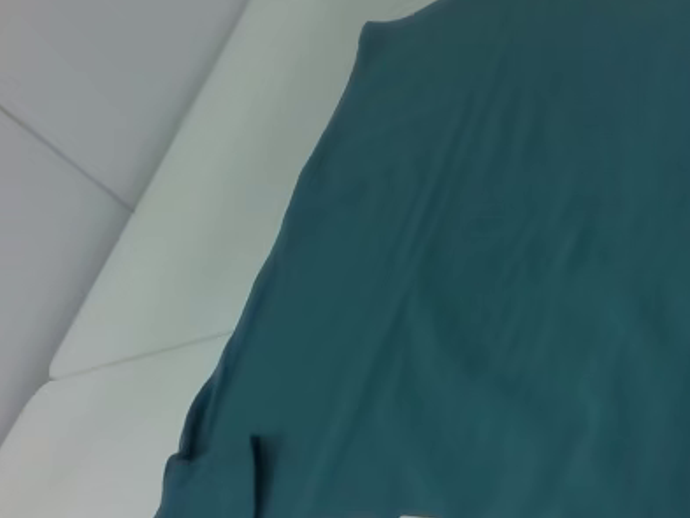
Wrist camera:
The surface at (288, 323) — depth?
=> 71.2 cm
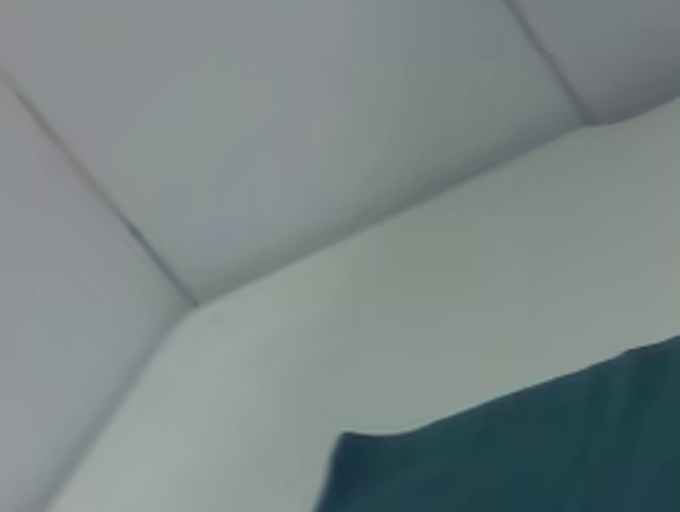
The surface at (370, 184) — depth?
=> 114.0 cm
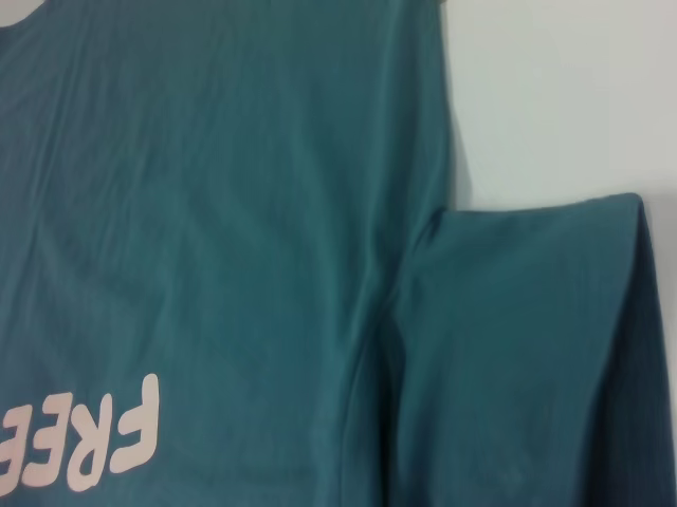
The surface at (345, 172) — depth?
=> 32.4 cm
